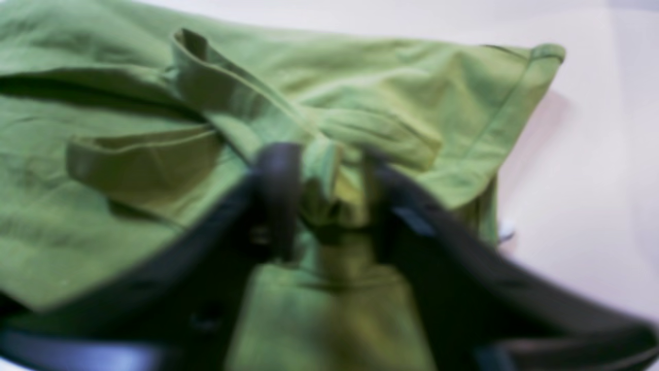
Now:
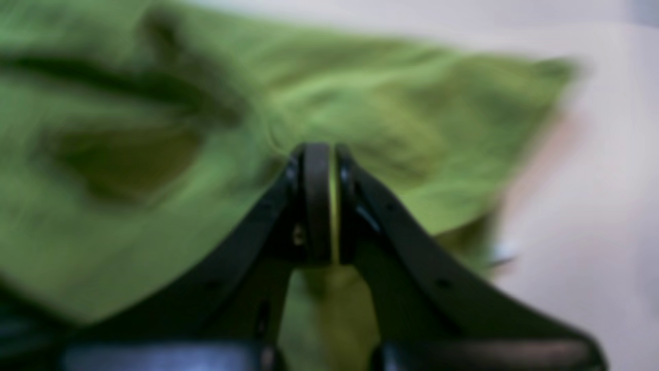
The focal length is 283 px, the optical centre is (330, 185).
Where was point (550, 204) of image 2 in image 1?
[545, 175]
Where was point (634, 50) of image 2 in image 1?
[602, 32]
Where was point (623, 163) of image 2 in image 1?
[609, 132]
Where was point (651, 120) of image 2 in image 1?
[629, 92]
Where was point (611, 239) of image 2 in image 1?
[610, 202]
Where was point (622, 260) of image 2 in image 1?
[624, 222]
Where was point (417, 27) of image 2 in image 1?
[400, 31]
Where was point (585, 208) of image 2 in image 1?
[580, 176]
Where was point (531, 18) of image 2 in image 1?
[503, 15]
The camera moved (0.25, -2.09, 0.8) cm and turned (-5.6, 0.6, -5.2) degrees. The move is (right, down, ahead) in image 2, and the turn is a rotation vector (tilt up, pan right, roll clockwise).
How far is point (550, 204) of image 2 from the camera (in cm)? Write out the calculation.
Match in image 1: (545, 175)
Lens distortion: small
With the camera's turn undone = (545, 175) rotated by (5.6, -0.6, 5.2) degrees = (543, 167)
Parallax in y = 167 - 204 = -37 px
Pixels from centre = 167 - 185 = -18 px
Depth = (focal length × move down - pixels from centre × move ahead) / parallax = (283 × (-2.09) - (-18) × 0.8) / (-37) = (-591.47 - (-14.4)) / (-37) = -577.07 / (-37) = 15.6 cm
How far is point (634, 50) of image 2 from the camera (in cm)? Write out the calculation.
Match in image 1: (602, 32)
Lens distortion: too large to triangulate
Depth by eye ≈ 17.9 cm
